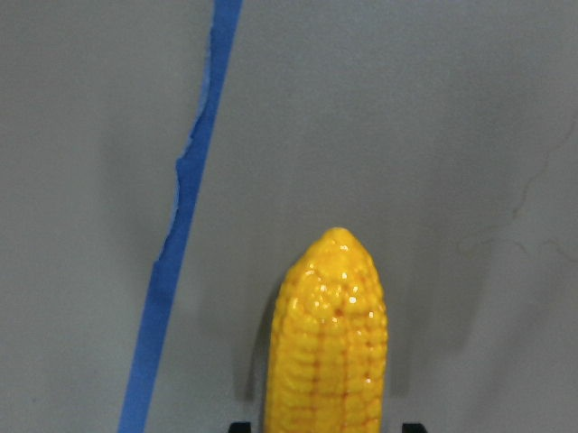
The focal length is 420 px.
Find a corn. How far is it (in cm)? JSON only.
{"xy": [328, 351], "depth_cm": 13.1}
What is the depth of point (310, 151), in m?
0.149
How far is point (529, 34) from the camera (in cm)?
14.4
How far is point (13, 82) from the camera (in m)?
0.142
